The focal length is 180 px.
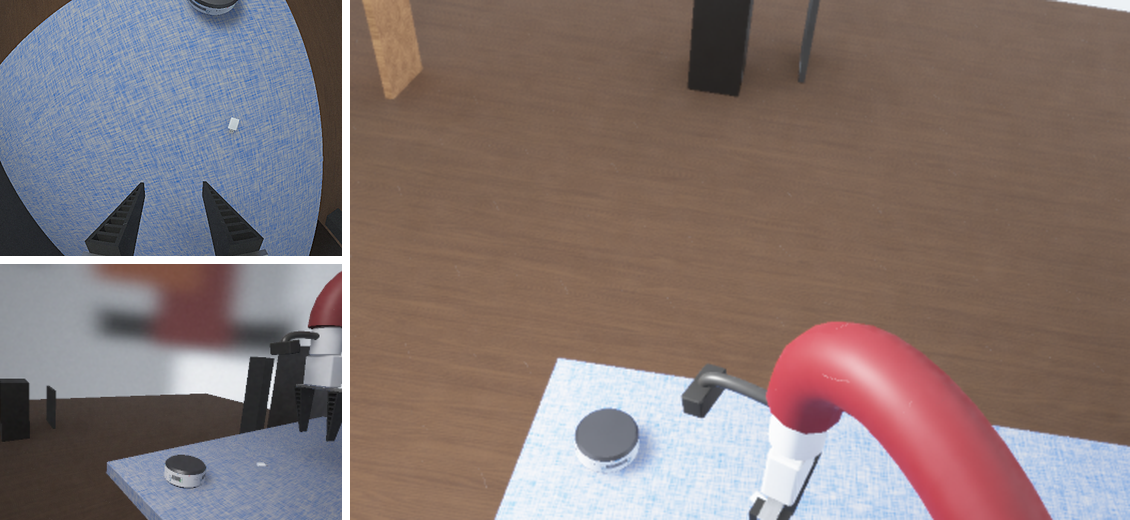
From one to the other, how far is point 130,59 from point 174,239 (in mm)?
369

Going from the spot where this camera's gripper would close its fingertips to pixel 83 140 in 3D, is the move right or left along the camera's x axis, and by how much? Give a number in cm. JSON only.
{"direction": "left", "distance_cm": 16.2}

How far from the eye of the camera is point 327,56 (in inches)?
33.74

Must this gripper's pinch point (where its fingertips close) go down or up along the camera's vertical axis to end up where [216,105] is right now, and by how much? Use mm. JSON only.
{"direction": "up", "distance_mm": 100}

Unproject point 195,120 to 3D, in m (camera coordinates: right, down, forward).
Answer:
(0.038, -0.012, 0.272)

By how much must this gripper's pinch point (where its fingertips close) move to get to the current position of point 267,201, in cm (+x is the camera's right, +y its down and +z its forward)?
(19.6, 8.6, 12.4)

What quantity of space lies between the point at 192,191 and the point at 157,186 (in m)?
0.063

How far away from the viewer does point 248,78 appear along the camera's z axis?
25.2 centimetres

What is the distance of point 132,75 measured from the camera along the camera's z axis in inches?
10.26

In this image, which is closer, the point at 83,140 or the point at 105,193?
the point at 83,140

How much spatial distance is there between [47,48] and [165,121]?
0.269 metres

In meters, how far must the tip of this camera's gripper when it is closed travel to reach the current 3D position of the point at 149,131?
0.123

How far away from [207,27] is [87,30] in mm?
199

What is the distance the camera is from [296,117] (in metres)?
0.261

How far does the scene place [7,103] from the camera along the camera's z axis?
28.3cm

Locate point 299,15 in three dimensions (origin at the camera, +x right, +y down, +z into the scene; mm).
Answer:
(884, -778, 811)

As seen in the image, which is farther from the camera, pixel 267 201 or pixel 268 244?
pixel 268 244

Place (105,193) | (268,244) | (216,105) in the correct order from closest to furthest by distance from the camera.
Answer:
(216,105)
(105,193)
(268,244)

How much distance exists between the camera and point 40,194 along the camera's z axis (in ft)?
1.099

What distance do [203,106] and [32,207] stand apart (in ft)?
1.688

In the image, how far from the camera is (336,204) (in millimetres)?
1147

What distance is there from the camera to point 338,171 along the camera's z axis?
3.477ft

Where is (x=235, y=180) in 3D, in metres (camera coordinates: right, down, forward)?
(0.116, 0.095, 0.294)

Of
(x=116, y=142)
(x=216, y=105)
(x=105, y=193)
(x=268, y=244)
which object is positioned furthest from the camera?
(x=268, y=244)

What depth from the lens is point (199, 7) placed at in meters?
0.215

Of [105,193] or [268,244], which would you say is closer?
[105,193]

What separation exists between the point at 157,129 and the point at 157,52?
12.1 centimetres
